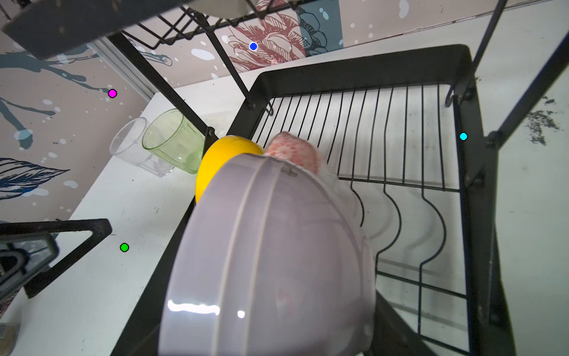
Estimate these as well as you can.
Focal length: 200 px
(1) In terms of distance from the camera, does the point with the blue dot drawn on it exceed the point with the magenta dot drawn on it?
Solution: Nope
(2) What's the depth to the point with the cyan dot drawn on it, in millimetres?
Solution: 205 millimetres
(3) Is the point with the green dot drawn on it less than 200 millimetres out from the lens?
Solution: Nope
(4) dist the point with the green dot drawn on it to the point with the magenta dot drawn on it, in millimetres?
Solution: 487 millimetres
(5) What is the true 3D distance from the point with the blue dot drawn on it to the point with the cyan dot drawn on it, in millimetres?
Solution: 470 millimetres
